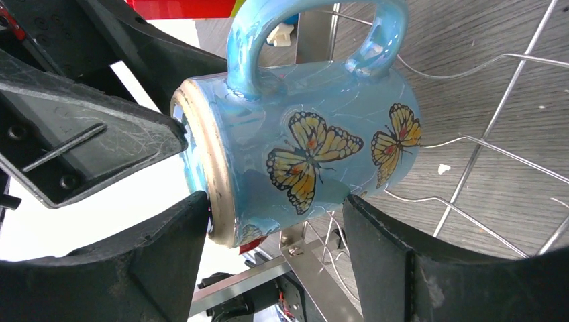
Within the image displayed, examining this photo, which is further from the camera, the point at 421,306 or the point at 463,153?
the point at 463,153

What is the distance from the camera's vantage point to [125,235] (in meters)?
0.090

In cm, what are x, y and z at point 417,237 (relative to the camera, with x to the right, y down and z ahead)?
(4.2, 2.2, 8.8)

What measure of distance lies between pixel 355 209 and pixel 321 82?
0.059 m

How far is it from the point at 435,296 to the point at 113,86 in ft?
0.689

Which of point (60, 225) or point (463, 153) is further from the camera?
point (60, 225)

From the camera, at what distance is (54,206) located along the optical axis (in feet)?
0.457

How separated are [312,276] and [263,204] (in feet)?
0.638

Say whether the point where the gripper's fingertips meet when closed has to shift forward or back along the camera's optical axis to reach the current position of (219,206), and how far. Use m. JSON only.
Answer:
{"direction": "back", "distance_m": 0.033}

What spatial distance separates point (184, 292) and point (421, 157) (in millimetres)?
186

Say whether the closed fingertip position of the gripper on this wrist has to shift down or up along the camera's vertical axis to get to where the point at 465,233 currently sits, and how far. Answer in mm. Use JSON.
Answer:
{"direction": "down", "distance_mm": 30}

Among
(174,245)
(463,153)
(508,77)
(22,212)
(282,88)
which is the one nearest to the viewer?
(174,245)

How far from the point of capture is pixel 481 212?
186mm

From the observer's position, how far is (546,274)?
0.040 metres

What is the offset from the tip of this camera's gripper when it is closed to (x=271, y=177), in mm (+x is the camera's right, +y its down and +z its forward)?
(-1, -13, -33)

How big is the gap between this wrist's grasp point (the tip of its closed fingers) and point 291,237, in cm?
17.4

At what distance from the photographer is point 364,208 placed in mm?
119

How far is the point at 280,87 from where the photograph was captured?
0.123 meters

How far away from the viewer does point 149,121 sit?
0.116m

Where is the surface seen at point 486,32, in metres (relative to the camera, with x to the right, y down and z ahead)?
(0.116, -0.074, 0.161)

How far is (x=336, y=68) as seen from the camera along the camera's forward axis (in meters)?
0.139

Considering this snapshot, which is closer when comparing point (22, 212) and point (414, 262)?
point (414, 262)

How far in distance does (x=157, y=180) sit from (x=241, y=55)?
0.714 metres

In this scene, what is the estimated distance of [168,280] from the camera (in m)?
0.098

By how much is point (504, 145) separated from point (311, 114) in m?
0.125

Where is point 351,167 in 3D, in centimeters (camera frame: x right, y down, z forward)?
(3.2, 0.1, 13.1)

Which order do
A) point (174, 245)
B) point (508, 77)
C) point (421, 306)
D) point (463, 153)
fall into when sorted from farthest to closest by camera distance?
point (463, 153)
point (508, 77)
point (174, 245)
point (421, 306)
